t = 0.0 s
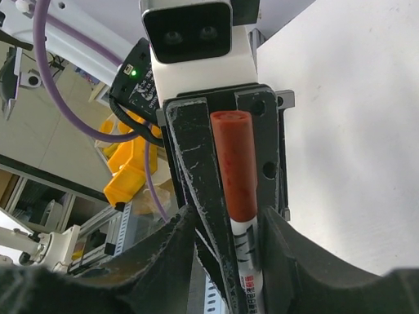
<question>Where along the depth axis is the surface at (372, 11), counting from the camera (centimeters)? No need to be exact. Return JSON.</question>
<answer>{"value_cm": 47}</answer>
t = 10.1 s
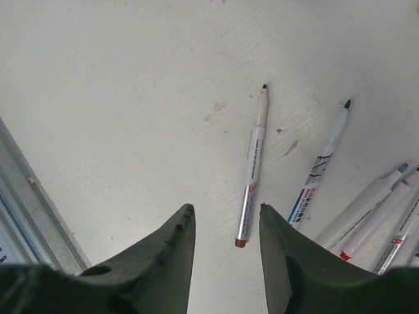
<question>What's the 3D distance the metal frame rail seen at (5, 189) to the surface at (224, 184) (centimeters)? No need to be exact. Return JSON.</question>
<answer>{"value_cm": 26}</answer>
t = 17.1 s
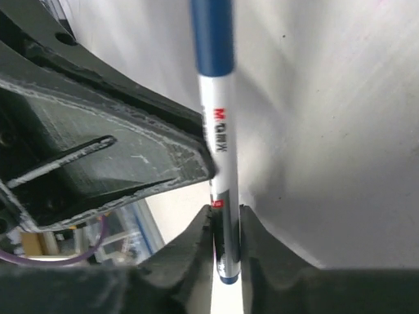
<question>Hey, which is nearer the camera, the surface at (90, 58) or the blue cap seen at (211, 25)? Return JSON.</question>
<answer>{"value": "blue cap seen at (211, 25)"}</answer>
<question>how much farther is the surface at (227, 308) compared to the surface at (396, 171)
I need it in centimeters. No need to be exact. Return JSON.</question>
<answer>{"value_cm": 11}</answer>
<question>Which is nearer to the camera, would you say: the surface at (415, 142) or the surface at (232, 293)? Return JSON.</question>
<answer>{"value": "surface at (415, 142)"}</answer>
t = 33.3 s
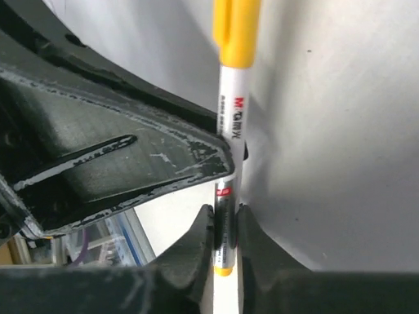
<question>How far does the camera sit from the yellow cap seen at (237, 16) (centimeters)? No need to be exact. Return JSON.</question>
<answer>{"value_cm": 9}</answer>
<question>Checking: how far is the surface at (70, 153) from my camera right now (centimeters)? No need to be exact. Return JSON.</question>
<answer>{"value_cm": 12}</answer>
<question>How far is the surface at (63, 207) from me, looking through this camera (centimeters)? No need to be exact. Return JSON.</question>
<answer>{"value_cm": 13}</answer>
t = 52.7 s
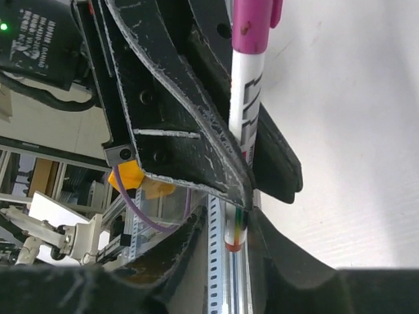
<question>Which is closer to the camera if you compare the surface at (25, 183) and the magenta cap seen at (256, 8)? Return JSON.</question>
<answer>{"value": "magenta cap seen at (256, 8)"}</answer>
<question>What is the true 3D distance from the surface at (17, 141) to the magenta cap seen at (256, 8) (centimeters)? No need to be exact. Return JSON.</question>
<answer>{"value_cm": 268}</answer>
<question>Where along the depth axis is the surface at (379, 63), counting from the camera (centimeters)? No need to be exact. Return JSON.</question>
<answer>{"value_cm": 27}</answer>
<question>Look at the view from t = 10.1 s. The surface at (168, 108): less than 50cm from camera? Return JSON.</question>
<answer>{"value": true}</answer>
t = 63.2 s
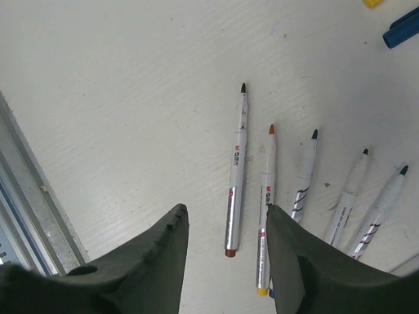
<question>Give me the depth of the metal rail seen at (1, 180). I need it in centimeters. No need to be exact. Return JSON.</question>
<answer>{"value_cm": 34}</answer>
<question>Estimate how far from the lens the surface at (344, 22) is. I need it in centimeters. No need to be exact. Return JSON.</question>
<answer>{"value_cm": 21}</answer>
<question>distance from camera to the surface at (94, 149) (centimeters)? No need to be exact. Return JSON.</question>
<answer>{"value_cm": 29}</answer>
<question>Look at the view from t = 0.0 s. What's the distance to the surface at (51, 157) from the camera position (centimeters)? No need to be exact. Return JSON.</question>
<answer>{"value_cm": 267}</answer>
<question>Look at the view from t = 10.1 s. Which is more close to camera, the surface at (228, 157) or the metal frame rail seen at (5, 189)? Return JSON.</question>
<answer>{"value": "surface at (228, 157)"}</answer>
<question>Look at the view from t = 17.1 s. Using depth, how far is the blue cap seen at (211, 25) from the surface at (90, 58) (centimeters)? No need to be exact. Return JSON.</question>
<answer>{"value_cm": 7}</answer>
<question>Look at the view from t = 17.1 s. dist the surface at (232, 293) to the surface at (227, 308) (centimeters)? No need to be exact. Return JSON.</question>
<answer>{"value_cm": 2}</answer>
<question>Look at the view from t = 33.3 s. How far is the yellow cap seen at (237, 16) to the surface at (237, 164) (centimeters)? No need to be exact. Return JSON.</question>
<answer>{"value_cm": 5}</answer>
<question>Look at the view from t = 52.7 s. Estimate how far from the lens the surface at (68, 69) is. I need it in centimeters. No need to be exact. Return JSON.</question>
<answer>{"value_cm": 21}</answer>
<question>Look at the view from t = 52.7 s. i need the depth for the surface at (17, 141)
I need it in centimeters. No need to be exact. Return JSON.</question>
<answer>{"value_cm": 237}</answer>
